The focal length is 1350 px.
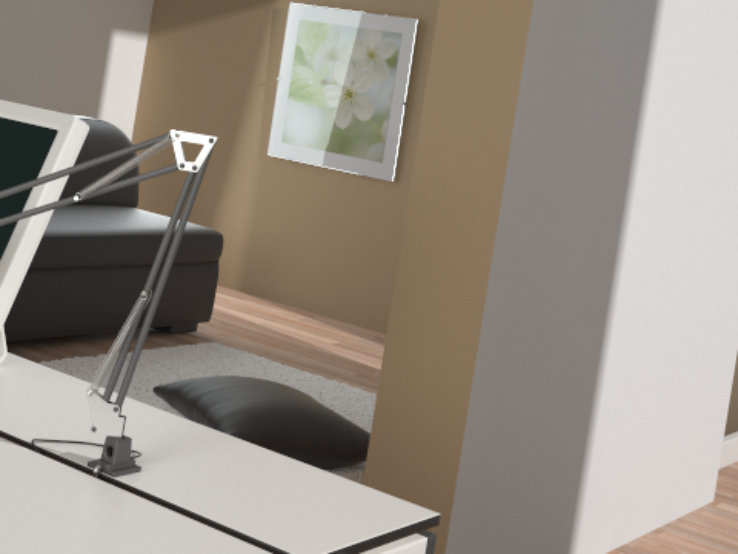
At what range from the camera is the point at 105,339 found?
572cm

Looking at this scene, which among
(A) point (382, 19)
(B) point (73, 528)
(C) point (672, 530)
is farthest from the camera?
(A) point (382, 19)

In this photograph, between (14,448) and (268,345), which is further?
(268,345)

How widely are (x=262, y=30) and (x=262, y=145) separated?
62 cm

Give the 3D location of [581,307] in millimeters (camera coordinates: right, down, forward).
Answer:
(560, 75, 3604)

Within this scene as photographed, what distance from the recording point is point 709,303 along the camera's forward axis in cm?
440

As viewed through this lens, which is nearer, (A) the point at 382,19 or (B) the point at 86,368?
(B) the point at 86,368

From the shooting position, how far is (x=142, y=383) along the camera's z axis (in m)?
4.98

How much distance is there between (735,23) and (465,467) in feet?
5.79

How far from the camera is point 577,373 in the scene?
366cm

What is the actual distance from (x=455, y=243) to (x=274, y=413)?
48.1 inches

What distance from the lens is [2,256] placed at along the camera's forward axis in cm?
207

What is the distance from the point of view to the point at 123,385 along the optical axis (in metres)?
1.83

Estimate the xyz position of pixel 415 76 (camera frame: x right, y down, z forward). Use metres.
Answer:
(0.23, -0.99, 6.65)

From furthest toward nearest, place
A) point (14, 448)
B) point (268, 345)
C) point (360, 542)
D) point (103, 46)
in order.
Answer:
1. point (103, 46)
2. point (268, 345)
3. point (14, 448)
4. point (360, 542)

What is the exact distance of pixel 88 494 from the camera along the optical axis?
174cm

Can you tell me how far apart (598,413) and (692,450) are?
2.73 ft

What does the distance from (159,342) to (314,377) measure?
0.76 m

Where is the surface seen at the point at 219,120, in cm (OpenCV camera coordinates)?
(-82, -85, 737)

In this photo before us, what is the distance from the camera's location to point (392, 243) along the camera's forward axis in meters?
6.75

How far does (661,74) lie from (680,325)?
87cm

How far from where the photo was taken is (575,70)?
3303 millimetres
